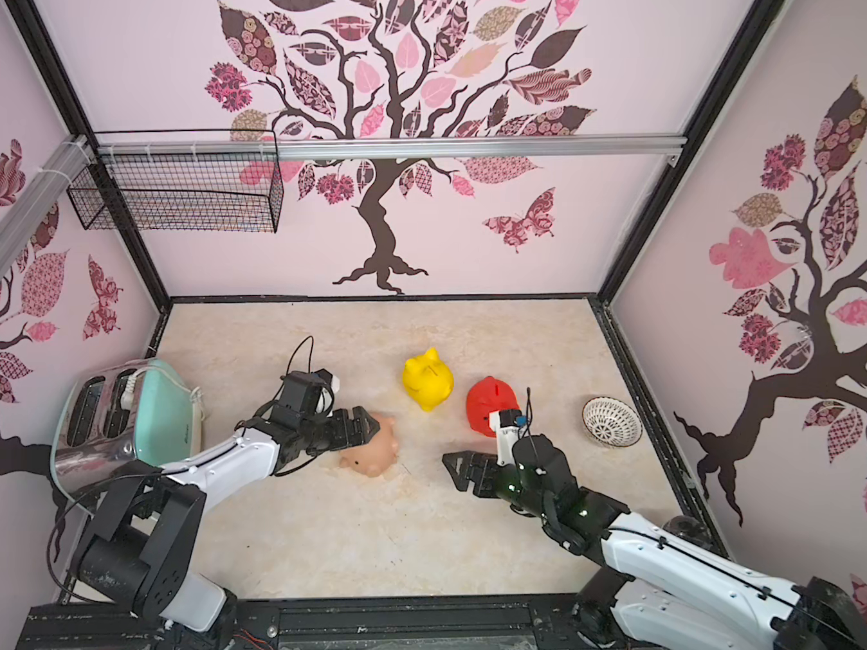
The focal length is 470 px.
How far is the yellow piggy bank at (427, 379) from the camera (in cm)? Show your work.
Physical size: about 11.9 cm
Edge pixels: (411, 355), (443, 403)
Size in pixels = sqrt((443 - 411)^2 + (403 - 355)^2) = 58 px
Distance = focal length * physical size / size in pixels = 470 * 11.9 / 58 = 96.4 cm
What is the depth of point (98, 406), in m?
0.808
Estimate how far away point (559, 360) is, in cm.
111.0
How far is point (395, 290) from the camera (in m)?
1.259
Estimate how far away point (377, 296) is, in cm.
127.5
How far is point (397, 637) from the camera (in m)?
0.752
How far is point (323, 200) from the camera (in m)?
1.060
